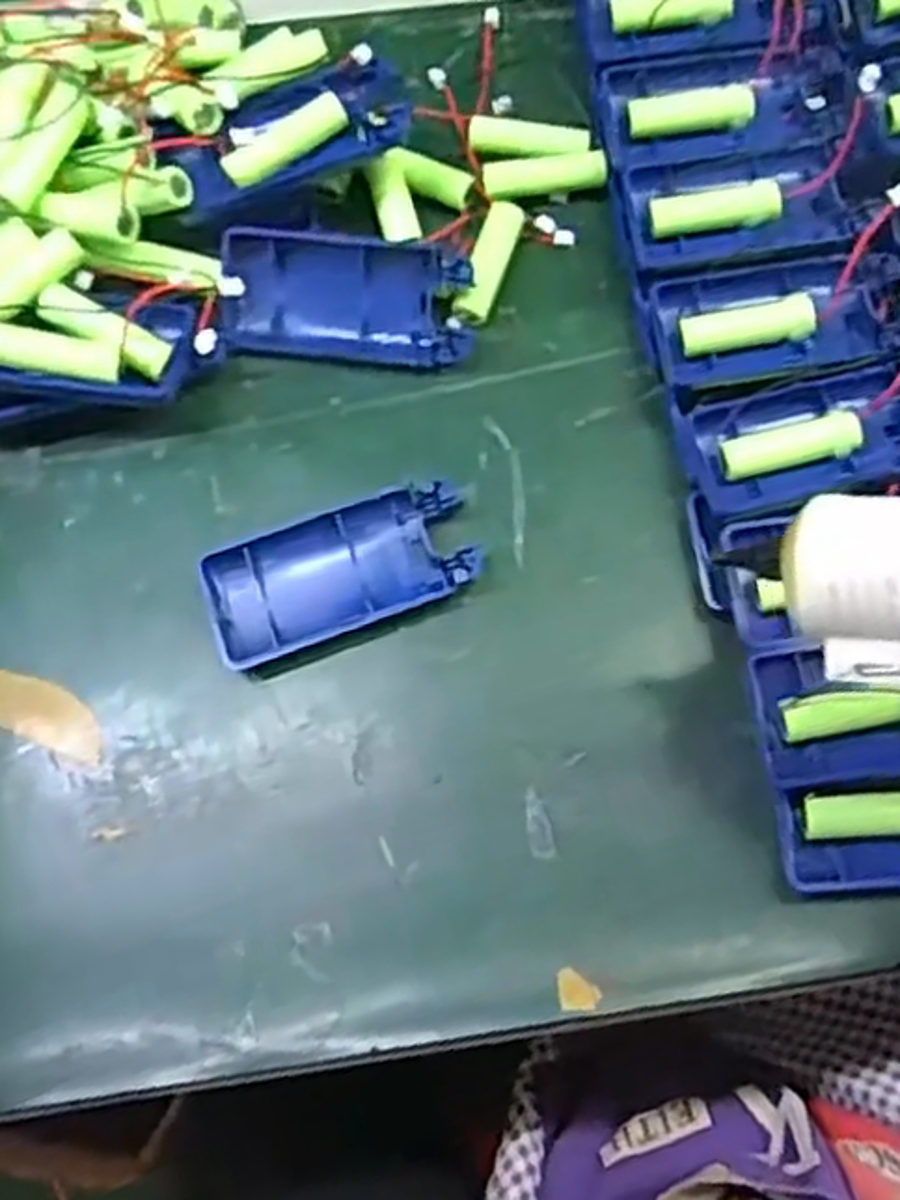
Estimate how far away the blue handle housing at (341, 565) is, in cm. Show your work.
Opposite edges: (219, 648), (481, 553)
Physical size ≈ 10.0 cm
Apparent size = √((481 − 219)² + (648 − 553)²) = 279 px
Focal length ≈ 1150 px
Distance = focal length × physical size ÷ apparent size = 1150 × 10.0 ÷ 279 = 41.2 cm
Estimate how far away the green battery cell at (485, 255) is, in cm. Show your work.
Opposite edges: (512, 202), (465, 321)
Physical size ≈ 5.0 cm
Apparent size = √((512 − 465)² + (321 − 202)²) = 128 px
Distance = focal length × physical size ÷ apparent size = 1150 × 5.0 ÷ 128 = 44.9 cm
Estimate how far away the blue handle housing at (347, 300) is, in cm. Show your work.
Opposite edges: (221, 307), (474, 332)
Physical size ≈ 9.7 cm
Apparent size = √((474 − 221)² + (332 − 307)²) = 254 px
Distance = focal length × physical size ÷ apparent size = 1150 × 9.7 ÷ 254 = 43.9 cm
